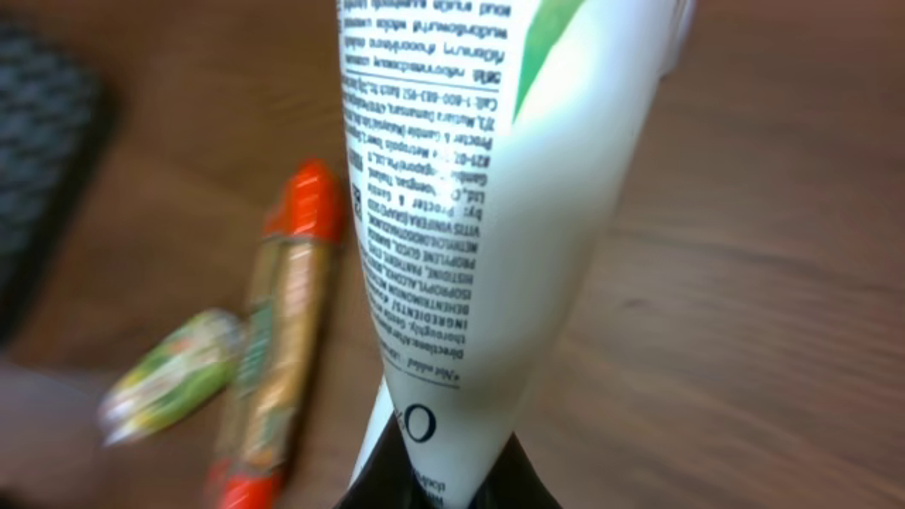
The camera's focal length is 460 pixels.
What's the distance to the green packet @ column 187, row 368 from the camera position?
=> about 39.9 cm
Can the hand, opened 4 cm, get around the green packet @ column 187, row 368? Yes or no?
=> no
